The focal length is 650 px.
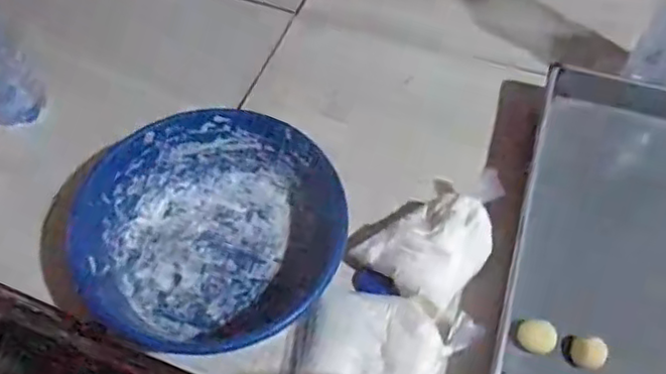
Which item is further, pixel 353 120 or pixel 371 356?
pixel 353 120

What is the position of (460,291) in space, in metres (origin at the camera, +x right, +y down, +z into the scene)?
(0.120, 0.099, 0.622)

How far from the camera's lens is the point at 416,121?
31.90 inches

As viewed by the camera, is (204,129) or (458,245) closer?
(458,245)

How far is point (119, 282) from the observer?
63.6 cm

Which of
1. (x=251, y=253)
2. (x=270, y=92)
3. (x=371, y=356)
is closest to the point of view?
(x=371, y=356)

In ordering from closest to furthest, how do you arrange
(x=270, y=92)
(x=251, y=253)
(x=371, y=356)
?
(x=371, y=356)
(x=251, y=253)
(x=270, y=92)

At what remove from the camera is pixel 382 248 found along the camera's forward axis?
635 mm

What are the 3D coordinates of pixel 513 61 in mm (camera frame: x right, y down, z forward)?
(217, -151, 795)

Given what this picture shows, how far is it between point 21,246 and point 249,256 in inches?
14.91

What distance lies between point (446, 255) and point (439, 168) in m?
0.210

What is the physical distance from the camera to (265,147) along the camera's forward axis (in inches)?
27.71

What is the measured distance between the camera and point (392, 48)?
2.626 ft

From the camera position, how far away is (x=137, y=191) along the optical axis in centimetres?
68.3

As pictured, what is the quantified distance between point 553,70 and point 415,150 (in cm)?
18.4

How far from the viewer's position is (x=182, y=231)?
2.248 feet

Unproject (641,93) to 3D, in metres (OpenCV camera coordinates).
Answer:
(0.365, -0.111, 0.791)

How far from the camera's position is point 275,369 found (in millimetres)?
603

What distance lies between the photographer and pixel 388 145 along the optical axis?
0.815 metres

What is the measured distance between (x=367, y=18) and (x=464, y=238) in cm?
31.7

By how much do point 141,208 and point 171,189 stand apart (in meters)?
0.039

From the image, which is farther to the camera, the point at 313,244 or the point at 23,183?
the point at 23,183

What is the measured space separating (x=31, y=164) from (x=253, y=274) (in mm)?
365
